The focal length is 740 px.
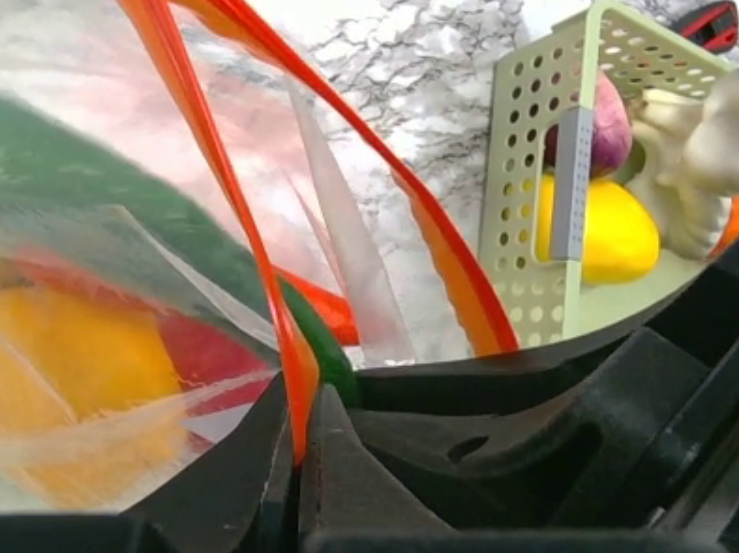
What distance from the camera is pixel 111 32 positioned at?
325 millimetres

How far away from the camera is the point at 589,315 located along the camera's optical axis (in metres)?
0.506

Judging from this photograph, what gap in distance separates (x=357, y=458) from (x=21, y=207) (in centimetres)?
17.7

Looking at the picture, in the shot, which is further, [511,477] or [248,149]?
[248,149]

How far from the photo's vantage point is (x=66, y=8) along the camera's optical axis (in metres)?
0.316

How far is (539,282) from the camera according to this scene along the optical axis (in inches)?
15.81

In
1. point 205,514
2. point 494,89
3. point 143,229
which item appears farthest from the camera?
point 494,89

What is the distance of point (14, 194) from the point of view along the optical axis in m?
0.230

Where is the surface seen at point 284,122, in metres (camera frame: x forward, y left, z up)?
(0.378, 0.044, 0.078)

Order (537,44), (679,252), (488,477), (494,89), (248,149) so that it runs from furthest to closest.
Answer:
(679,252), (494,89), (537,44), (248,149), (488,477)

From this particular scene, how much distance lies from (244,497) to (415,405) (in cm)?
11.0

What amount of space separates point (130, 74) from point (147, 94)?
11 millimetres

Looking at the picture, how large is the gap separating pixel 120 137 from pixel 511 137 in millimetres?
228

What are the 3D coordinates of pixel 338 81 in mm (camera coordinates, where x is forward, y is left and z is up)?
(401, 17, 105)

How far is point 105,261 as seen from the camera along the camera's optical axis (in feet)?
0.776

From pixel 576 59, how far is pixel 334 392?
31.9cm

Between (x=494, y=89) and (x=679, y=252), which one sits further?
(x=679, y=252)

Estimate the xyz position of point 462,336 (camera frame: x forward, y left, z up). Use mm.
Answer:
(444, -55, -36)

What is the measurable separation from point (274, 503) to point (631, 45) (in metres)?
0.425

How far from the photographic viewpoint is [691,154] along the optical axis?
461mm

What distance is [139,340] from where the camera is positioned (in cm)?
24.6

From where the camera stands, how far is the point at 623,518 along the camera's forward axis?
106 millimetres

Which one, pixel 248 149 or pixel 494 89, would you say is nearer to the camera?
pixel 248 149
